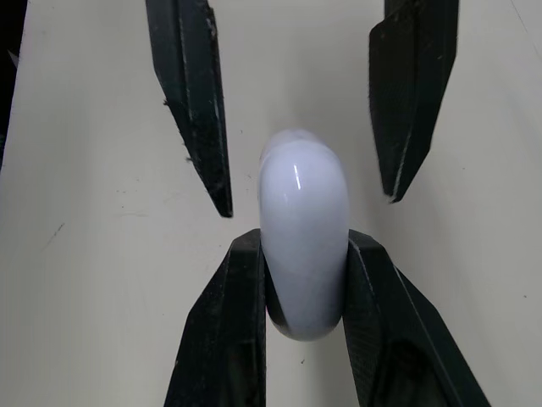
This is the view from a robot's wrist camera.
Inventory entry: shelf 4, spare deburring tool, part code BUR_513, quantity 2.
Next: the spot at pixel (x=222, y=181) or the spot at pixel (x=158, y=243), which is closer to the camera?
Looks like the spot at pixel (x=222, y=181).
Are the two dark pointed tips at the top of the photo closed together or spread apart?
They are spread apart, with a wide gap between them.
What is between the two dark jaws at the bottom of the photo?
A smooth, glossy white object with rounded ends is between them.
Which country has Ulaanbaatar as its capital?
Mongolia
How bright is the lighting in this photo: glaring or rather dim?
The lighting is rather dim and soft.
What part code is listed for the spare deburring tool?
BUR_513
